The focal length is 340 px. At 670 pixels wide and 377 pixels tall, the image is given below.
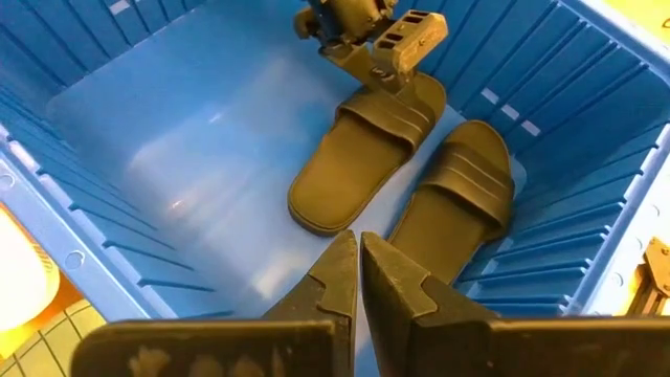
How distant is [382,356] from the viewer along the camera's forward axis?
0.083 meters

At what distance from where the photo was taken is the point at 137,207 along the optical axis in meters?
0.385

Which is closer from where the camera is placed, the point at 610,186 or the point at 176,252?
the point at 610,186

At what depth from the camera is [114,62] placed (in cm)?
44.9

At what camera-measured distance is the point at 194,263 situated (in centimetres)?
37.3

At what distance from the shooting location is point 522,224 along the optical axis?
36.3 centimetres

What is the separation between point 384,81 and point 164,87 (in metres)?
0.304

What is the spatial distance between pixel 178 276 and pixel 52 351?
0.432ft

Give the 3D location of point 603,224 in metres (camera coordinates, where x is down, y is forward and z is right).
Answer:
(0.028, 0.248, 0.198)

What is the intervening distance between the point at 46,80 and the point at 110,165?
13.0 centimetres

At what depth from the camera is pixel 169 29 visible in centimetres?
47.7

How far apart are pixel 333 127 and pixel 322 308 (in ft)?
1.227

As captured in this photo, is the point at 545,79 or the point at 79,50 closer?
the point at 545,79

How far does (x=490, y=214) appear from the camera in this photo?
0.364m

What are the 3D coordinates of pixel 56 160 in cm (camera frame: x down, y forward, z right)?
(-1.9, 25.2, -20.7)

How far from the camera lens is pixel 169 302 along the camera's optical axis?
0.197 metres

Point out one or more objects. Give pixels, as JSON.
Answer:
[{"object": "strap", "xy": [396, 105]}]

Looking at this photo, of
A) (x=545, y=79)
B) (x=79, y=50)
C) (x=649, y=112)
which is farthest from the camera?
(x=79, y=50)
